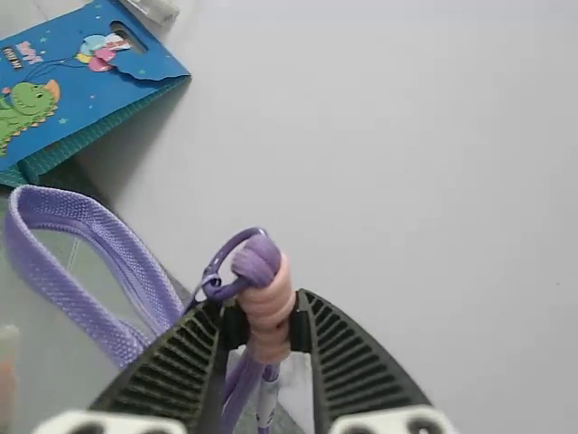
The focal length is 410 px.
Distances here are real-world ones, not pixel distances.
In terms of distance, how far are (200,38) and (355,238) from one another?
1.006ft

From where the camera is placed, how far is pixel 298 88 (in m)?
0.456

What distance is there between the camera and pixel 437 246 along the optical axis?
410 mm

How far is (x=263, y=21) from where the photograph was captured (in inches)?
18.36

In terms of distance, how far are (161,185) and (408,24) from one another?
0.355m

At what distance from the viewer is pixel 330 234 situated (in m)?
0.455

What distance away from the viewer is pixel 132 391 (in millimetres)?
81

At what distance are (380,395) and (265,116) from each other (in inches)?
16.65

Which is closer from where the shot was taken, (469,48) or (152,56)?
(469,48)

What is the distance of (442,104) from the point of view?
40.2 cm

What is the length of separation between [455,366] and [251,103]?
360 mm

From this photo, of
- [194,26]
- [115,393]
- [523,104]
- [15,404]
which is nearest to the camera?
[115,393]

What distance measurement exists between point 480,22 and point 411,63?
0.071 metres

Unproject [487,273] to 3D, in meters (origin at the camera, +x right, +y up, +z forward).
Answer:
(0.183, -0.054, 0.393)

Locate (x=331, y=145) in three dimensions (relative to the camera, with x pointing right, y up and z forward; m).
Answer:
(0.038, 0.080, 0.447)

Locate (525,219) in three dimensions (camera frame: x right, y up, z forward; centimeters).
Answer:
(21.1, -0.1, 37.8)

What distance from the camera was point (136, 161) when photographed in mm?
555

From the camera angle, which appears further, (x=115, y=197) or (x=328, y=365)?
(x=115, y=197)

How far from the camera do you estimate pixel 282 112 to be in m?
0.465

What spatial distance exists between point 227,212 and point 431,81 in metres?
0.274

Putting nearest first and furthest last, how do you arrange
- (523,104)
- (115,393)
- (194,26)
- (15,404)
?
(115,393) → (15,404) → (523,104) → (194,26)

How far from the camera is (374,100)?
42.9 centimetres

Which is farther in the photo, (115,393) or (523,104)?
(523,104)
